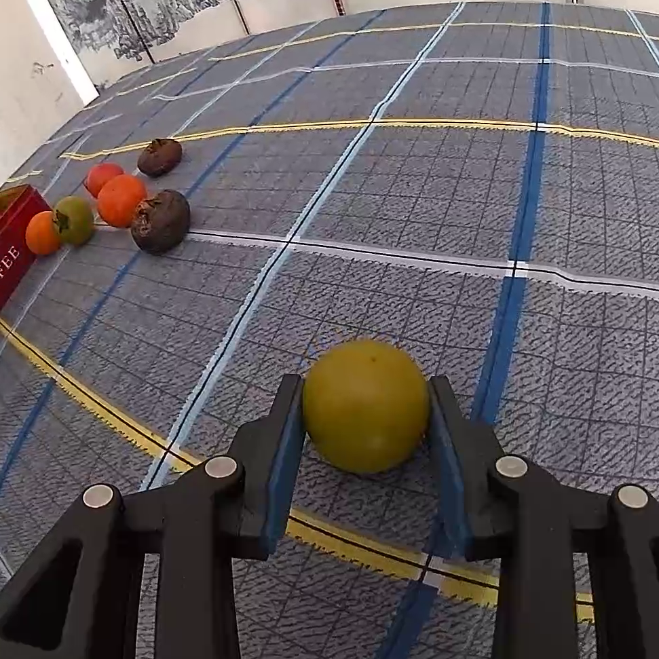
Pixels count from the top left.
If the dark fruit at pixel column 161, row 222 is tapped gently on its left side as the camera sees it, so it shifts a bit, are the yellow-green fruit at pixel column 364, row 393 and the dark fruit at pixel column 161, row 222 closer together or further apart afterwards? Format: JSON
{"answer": "closer together"}

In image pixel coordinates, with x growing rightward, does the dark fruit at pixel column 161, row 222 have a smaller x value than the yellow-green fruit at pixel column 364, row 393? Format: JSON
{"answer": "yes"}

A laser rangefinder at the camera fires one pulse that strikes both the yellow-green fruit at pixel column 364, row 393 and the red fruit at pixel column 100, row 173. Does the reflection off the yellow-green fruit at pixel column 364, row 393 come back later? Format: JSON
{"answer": "no"}

